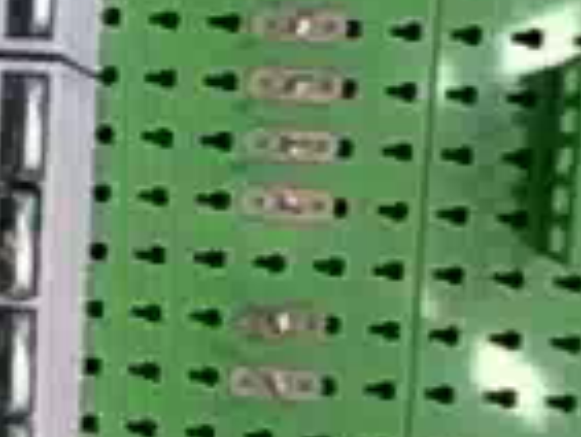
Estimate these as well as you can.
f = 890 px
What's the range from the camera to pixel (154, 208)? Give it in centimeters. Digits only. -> 74.8
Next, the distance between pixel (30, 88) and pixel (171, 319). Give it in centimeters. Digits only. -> 25.3
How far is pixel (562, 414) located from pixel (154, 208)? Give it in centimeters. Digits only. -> 38.0
